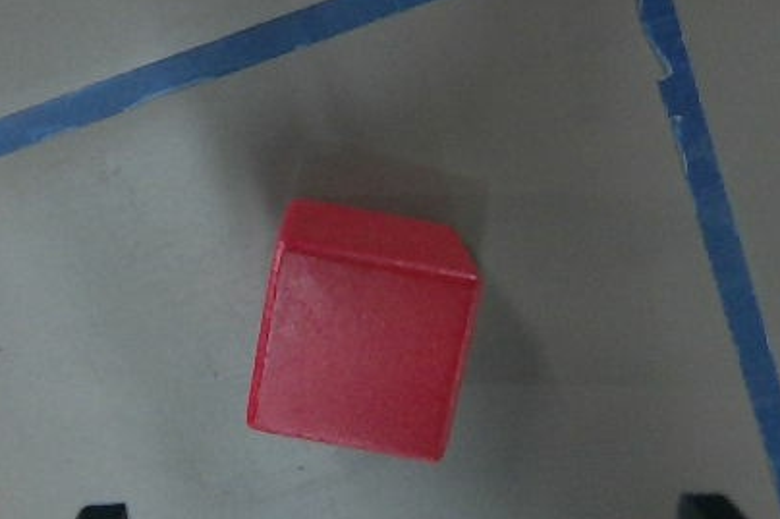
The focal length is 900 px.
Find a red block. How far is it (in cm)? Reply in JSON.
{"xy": [371, 292], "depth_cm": 20.7}
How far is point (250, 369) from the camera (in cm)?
26.5
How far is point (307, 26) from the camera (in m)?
0.244
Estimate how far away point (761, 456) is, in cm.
26.6
